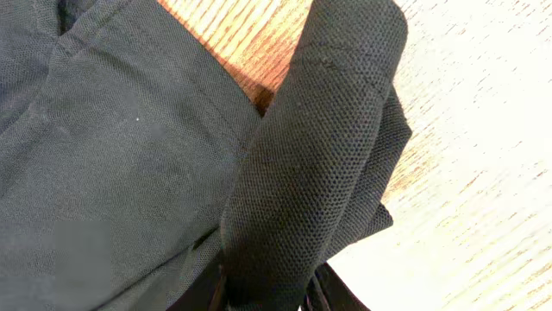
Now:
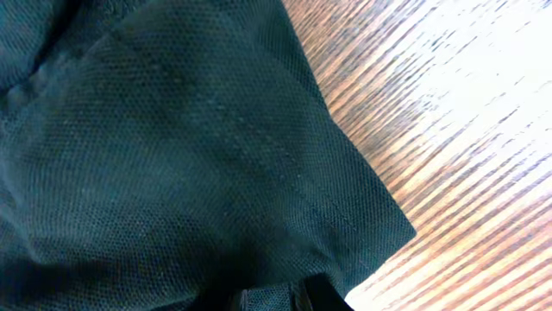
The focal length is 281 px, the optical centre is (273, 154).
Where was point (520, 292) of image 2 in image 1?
out of view
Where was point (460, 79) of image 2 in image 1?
out of view
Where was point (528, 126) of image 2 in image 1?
out of view
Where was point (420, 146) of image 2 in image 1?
out of view
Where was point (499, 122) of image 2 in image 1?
out of view
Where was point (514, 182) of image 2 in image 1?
out of view
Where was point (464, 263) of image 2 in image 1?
out of view
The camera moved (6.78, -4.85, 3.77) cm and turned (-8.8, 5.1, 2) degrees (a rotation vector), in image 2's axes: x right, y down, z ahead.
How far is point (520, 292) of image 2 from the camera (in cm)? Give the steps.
Same point in image 1: out of view, so can't triangulate
Depth by eye ≈ 10.6 cm
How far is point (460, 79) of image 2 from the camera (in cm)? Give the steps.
Same point in image 1: out of view, so can't triangulate
Depth by eye ≈ 7.7 cm
